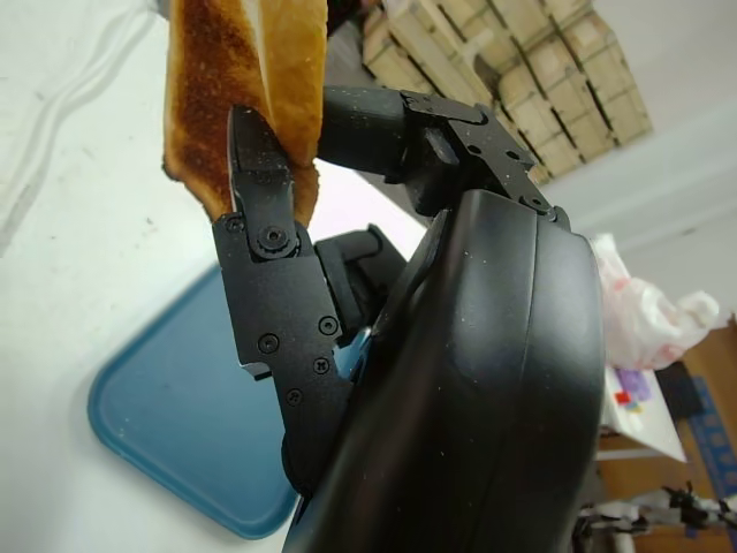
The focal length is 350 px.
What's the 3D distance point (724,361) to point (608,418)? 2.19 m
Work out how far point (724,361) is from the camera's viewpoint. 2.58 m
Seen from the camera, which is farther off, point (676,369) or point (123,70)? Point (676,369)
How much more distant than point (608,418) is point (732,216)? 1.69 m
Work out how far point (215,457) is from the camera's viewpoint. 0.24 m
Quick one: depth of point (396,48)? 2.48 m
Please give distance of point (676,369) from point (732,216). 1.64 m
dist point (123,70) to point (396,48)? 2.62 m
